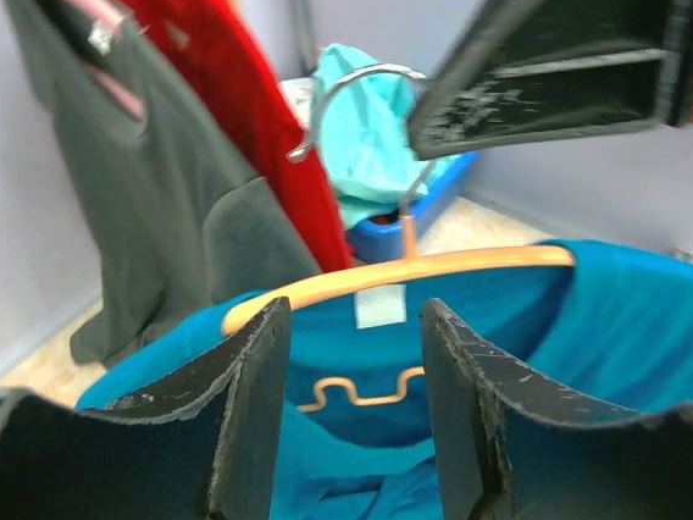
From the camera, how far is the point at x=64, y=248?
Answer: About 742 mm.
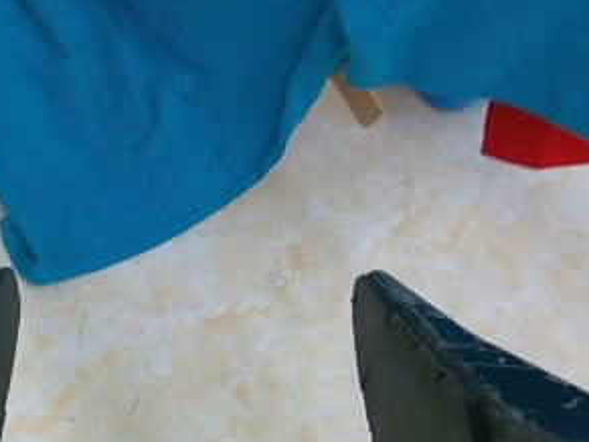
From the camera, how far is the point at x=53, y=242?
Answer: About 474 mm.
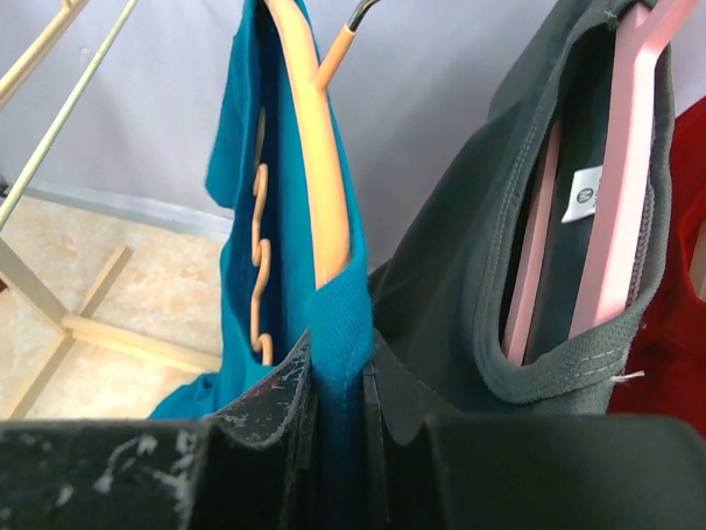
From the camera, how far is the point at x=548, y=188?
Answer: About 216 mm.
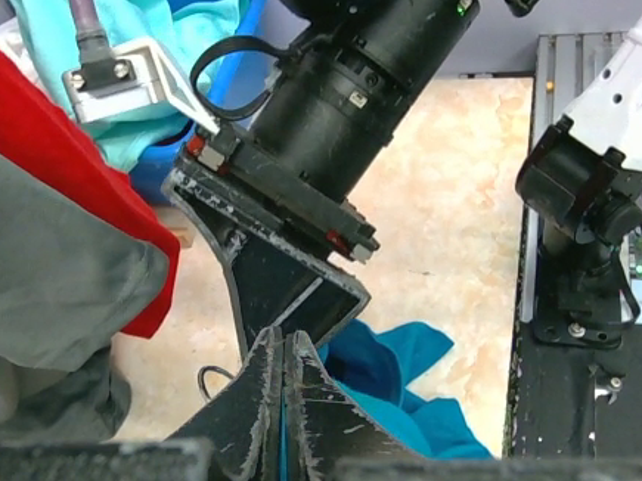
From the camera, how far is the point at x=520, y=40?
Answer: About 752 mm.
